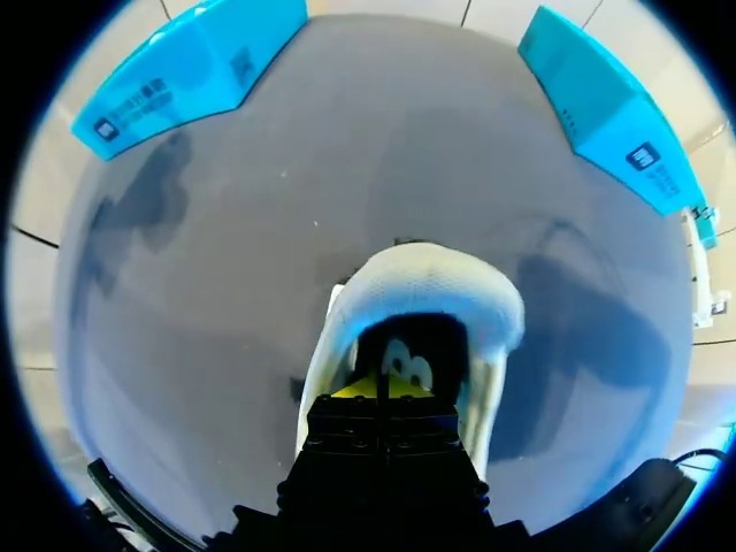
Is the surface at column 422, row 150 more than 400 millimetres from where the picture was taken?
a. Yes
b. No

b

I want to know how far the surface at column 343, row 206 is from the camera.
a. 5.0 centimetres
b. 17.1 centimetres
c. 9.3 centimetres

b

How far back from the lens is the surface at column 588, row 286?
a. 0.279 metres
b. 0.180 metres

b

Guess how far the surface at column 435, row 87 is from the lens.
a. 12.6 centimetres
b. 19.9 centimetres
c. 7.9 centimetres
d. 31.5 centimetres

b

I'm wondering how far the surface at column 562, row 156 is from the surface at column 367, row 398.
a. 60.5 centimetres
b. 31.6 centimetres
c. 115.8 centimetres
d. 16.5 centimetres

b

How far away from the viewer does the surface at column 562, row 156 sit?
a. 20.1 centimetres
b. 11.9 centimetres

a

